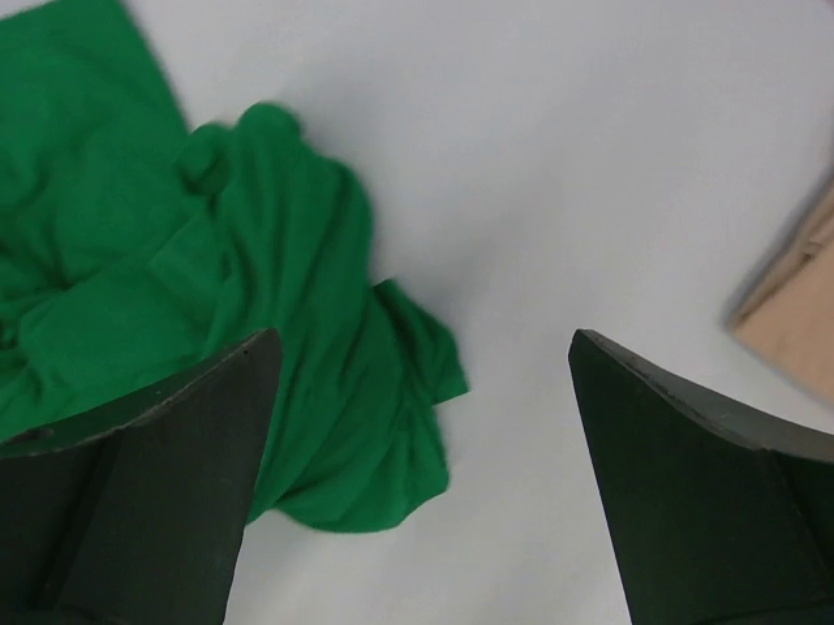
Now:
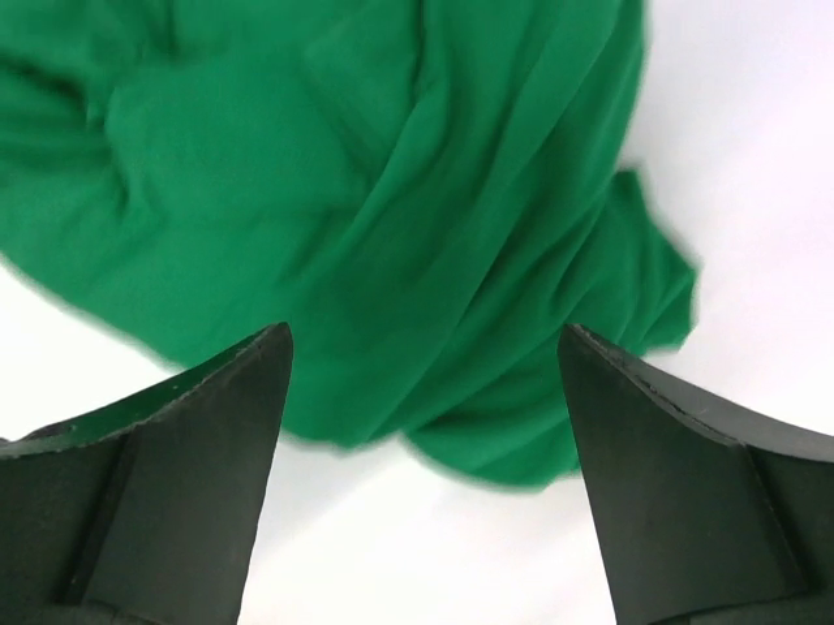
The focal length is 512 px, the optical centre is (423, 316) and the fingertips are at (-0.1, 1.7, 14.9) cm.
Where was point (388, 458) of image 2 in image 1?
[264, 527]
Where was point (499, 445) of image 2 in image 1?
[348, 496]
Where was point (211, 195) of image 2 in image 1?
[105, 370]
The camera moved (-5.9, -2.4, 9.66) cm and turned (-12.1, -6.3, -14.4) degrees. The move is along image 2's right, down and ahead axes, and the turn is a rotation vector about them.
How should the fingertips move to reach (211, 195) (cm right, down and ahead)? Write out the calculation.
In image 1: (105, 370)
Lens distortion: small, but the shift is too small to rely on once the turn is undone
Depth ~ 21.2 cm
Right of the camera = (x - centre x) * depth / focal length = (211 - 423) * 21.2 / 512 = -8.8 cm
Down from the camera = (y - centre y) * depth / focal length = (195 - 316) * 21.2 / 512 = -5.0 cm
From the fingertips = (right, down, depth) - fingertips = (-8.8, -5.0, 21.2) - (-0.1, 1.7, 14.9) = (-8.7, -6.7, 6.3) cm
Between the fingers? no
